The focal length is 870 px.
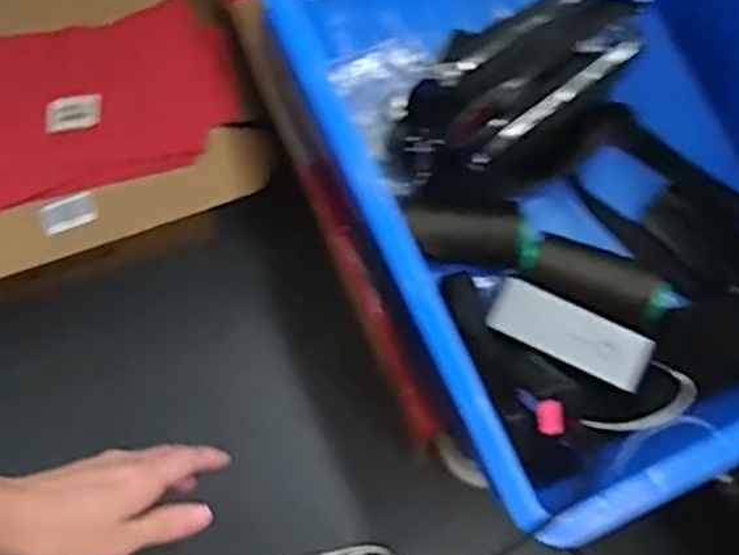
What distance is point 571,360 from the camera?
0.69 m

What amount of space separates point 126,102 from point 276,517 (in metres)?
0.52

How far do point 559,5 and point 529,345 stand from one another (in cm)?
26.4

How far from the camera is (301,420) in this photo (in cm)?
108.1

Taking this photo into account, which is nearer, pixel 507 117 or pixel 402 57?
pixel 507 117

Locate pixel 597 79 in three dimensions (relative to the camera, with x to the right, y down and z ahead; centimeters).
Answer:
(17.0, -14.9, 64.3)

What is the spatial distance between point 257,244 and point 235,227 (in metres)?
0.04

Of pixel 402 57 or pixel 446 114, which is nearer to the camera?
pixel 446 114

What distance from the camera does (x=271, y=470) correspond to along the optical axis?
1077mm

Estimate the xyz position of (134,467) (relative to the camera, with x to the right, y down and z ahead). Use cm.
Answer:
(-13.5, 10.8, 50.4)

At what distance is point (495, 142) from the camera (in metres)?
0.64

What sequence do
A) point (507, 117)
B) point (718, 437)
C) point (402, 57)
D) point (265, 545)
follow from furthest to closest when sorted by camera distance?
point (265, 545) > point (402, 57) > point (507, 117) > point (718, 437)

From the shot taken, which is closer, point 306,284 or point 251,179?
point 251,179

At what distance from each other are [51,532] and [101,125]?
526 mm

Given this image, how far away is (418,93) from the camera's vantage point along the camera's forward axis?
2.221 feet

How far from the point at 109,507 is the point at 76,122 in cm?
52.2

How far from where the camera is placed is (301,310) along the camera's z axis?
3.544 feet

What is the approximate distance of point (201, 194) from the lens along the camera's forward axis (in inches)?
34.25

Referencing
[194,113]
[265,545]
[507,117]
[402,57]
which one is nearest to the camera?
[507,117]

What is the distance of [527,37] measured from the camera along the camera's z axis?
0.65 metres

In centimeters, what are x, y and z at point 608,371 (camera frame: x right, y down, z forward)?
(18.5, 7.2, 68.1)

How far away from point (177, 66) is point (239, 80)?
65 mm

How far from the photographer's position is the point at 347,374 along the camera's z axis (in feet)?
3.51
